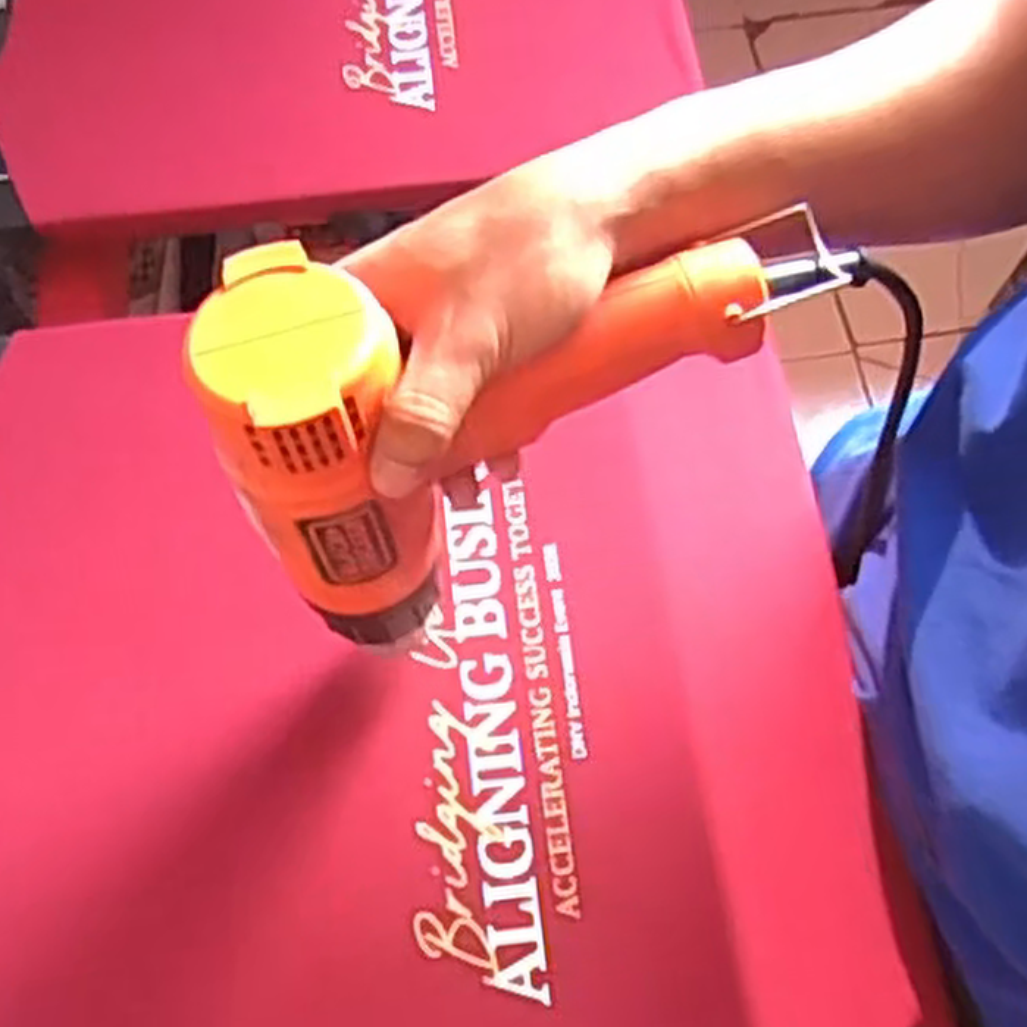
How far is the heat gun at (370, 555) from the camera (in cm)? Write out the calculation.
Endpoints: (352, 641), (822, 255)
True size ≈ 21.8 cm
Apparent size = √((822 − 352)² + (641 − 255)²) = 608 px
Focal length ≈ 1160 px
Distance = focal length × true size ÷ apparent size = 1160 × 21.8 ÷ 608 = 41.6 cm
